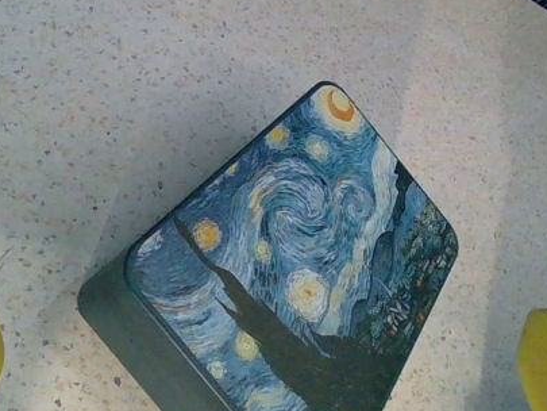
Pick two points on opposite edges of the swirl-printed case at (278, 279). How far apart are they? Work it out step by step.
Actual size: about 12.7 cm
Opposite edges: (199, 188), (384, 402)
Size in the image = sqrt((384 - 199)^2 + (402 - 188)^2) = 283 px
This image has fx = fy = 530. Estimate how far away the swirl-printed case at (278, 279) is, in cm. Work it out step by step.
Depth = focal length * actual size / size in the image = 530 * 12.7 / 283 = 23.8 cm
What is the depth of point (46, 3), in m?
0.313
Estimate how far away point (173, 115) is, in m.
0.330
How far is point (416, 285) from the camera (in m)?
0.275
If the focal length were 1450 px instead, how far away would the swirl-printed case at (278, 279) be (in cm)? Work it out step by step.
Depth = focal length * actual size / size in the image = 1450 * 12.7 / 283 = 65.1 cm
